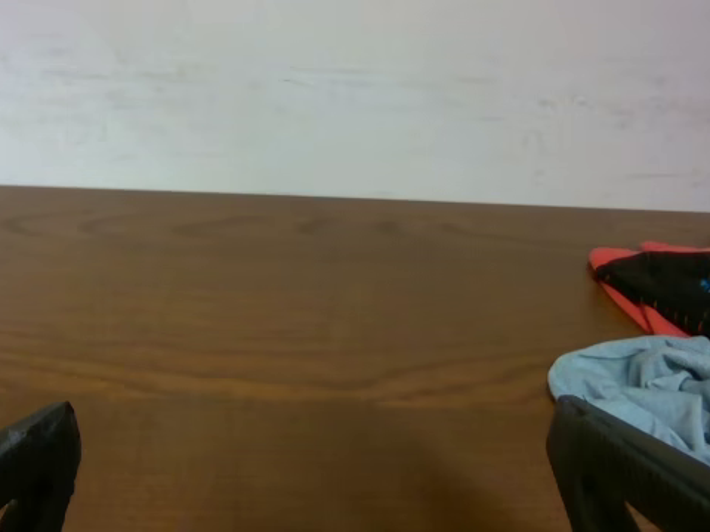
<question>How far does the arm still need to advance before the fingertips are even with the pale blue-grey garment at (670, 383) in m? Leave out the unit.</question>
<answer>0.168</answer>
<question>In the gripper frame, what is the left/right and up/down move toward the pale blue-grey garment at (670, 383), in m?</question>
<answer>right: 0.224, down: 0.119</answer>
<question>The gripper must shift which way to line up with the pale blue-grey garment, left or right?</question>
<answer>right</answer>
